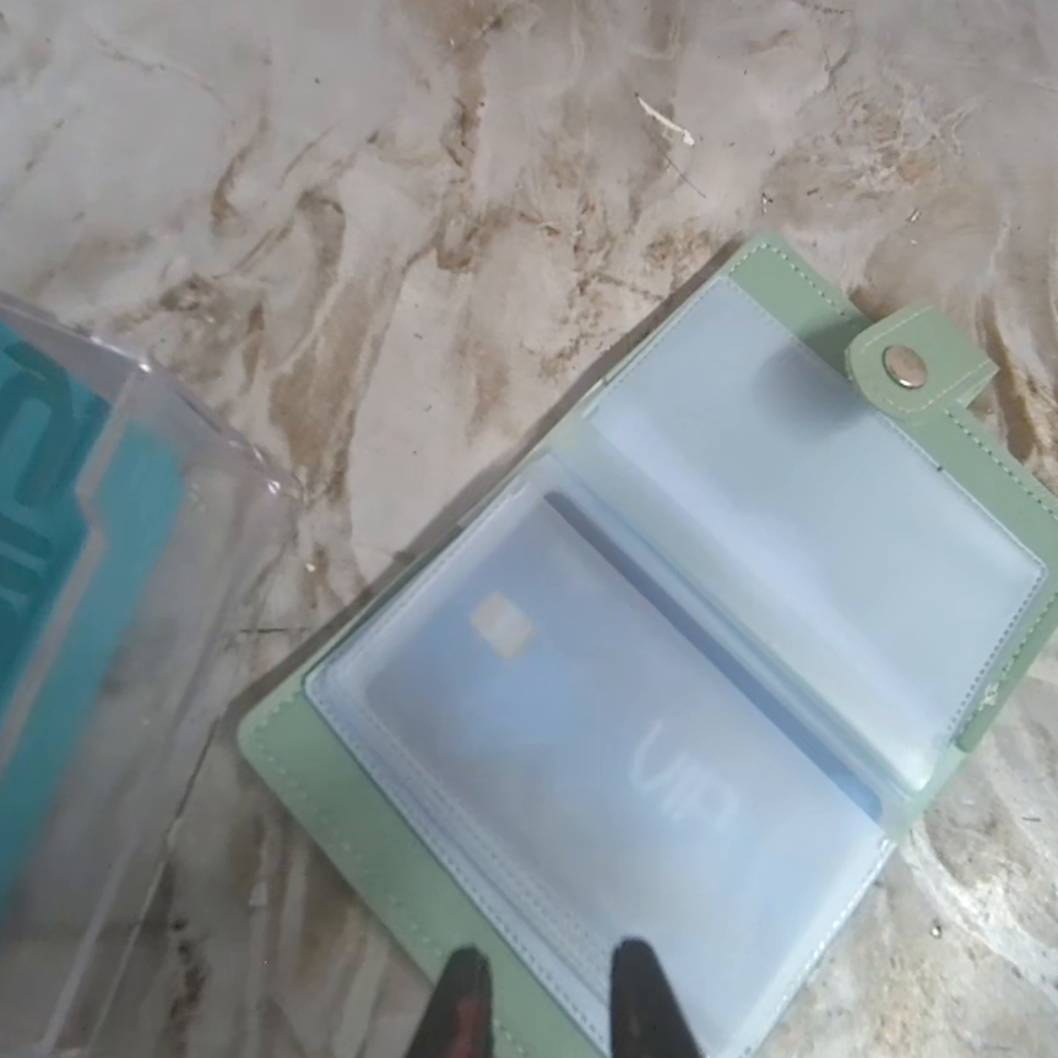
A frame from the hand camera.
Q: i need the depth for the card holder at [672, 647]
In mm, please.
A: around 160 mm
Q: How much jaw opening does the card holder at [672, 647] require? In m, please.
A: around 0.098 m
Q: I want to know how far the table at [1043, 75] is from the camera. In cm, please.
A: around 23.0 cm
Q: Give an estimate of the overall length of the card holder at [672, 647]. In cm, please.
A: around 15.8 cm
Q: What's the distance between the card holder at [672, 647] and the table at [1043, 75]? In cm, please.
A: around 19.4 cm
